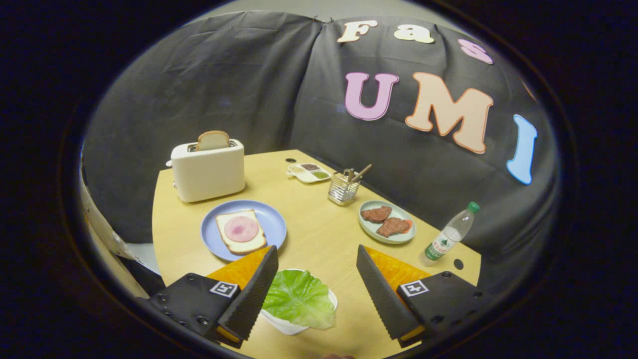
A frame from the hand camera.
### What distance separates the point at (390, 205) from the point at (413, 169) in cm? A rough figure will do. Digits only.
21

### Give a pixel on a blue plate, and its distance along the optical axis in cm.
(212, 234), 30 centimetres

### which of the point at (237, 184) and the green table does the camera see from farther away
not found

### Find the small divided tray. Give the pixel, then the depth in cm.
(309, 172), 70 centimetres

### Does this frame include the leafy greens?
yes

